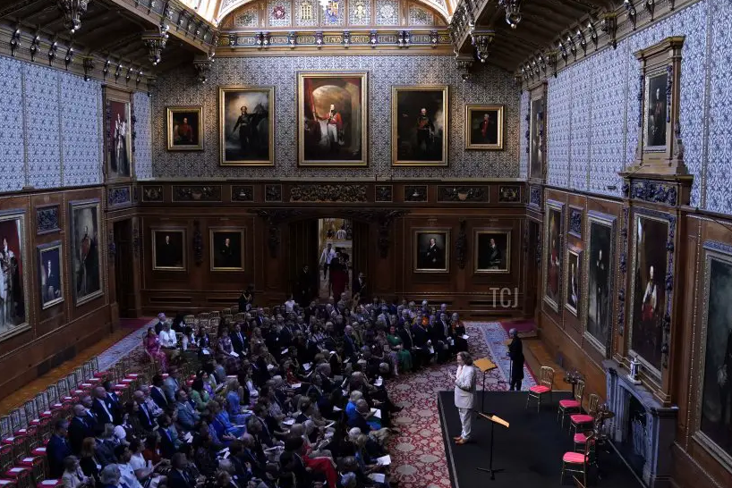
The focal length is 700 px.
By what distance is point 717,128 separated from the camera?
28.1 ft

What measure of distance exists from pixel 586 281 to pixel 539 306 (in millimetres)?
5406

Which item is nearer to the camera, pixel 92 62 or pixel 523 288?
pixel 92 62

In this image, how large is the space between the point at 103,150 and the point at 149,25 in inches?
165

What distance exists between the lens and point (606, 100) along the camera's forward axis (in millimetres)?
12964

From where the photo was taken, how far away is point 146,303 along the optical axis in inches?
871

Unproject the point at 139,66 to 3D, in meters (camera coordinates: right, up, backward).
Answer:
(-6.74, 5.27, -20.61)

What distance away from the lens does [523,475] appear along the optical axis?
10.2 m

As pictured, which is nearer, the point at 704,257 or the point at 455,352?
the point at 704,257

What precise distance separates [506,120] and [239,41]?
8702 mm

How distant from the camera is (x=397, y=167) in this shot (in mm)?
21884

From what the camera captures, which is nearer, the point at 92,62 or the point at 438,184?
the point at 92,62

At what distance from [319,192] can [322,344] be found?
24.3 ft

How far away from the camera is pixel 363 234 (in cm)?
2228

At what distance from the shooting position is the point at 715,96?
8.62 m

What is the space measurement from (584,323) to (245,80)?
13.2 meters

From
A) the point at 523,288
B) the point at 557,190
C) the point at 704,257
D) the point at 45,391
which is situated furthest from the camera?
the point at 523,288

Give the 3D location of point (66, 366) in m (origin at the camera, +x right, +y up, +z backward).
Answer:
(-7.11, -2.90, -16.53)

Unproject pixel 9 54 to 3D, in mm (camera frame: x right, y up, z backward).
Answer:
(-7310, 3880, -14200)

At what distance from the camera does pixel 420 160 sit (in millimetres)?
21827

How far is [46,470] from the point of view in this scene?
9.73 m

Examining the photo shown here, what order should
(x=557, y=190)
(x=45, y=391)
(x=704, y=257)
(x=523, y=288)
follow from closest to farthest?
(x=704, y=257) → (x=45, y=391) → (x=557, y=190) → (x=523, y=288)

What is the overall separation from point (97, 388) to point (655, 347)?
859 centimetres
